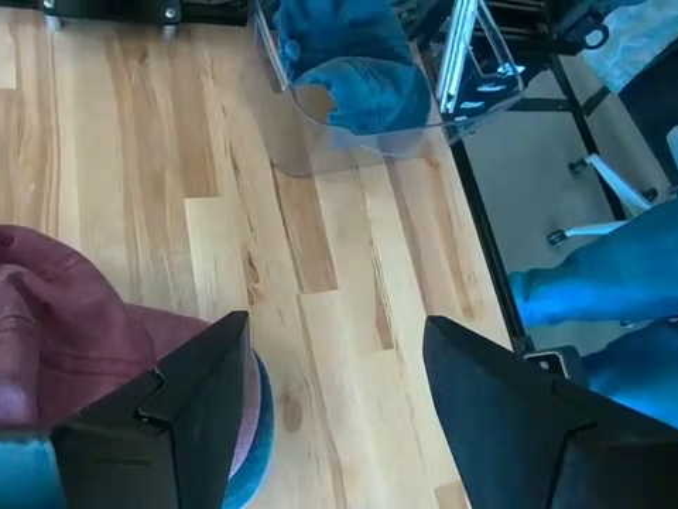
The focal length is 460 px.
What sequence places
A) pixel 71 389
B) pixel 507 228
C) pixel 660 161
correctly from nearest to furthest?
pixel 71 389 < pixel 507 228 < pixel 660 161

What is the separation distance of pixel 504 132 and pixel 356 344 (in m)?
1.744

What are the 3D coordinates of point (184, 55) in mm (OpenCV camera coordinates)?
(-158, -202, 456)

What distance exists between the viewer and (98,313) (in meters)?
0.277

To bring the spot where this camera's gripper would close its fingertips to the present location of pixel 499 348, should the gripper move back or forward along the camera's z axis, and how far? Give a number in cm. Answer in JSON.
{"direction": "back", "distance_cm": 2.2}

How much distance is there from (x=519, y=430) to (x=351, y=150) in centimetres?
39.3

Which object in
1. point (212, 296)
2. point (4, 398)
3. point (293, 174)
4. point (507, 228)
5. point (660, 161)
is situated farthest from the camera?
point (660, 161)

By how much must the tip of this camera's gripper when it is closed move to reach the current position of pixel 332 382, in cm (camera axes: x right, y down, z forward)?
(-0.9, 9.4, 29.7)

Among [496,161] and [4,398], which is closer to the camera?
[4,398]

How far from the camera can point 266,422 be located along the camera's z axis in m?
0.328

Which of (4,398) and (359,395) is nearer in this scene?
(4,398)

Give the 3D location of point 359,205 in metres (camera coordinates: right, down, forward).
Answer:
(0.020, -0.050, 0.478)

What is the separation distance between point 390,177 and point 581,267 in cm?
56.9

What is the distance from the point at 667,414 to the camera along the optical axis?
2.553ft

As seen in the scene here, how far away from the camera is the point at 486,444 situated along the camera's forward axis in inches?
3.18

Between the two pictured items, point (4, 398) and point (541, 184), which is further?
point (541, 184)

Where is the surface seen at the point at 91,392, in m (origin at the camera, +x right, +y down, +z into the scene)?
(-0.146, 0.081, 0.258)

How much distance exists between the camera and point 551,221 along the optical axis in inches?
73.07

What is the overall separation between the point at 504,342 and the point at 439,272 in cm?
10.1

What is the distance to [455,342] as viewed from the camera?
91 millimetres

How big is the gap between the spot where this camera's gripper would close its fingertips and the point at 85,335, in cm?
22.6

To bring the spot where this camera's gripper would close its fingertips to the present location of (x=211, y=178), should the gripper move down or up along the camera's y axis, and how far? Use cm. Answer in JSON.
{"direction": "up", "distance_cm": 9.1}

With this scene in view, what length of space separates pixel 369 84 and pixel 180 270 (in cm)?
22.9

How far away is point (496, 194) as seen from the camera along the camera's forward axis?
1786 mm

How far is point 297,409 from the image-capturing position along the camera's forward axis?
15.24 inches

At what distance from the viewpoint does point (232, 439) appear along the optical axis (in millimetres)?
86

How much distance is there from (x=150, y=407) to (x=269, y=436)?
29.0 centimetres
